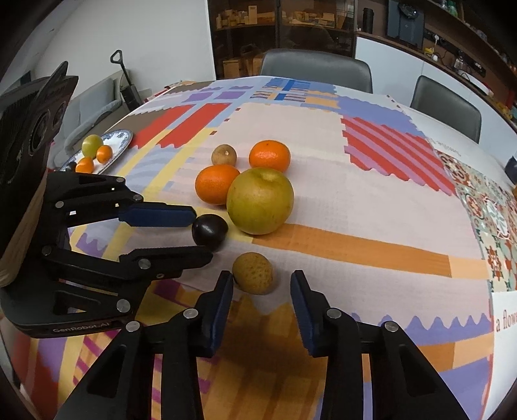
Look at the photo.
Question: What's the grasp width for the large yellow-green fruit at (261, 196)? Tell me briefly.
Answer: Just about 1.8 inches.

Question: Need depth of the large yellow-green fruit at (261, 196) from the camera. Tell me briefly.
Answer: The camera is 4.9 inches from the large yellow-green fruit at (261, 196).

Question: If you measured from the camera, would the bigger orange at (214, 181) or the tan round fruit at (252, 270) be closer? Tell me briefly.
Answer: The tan round fruit.

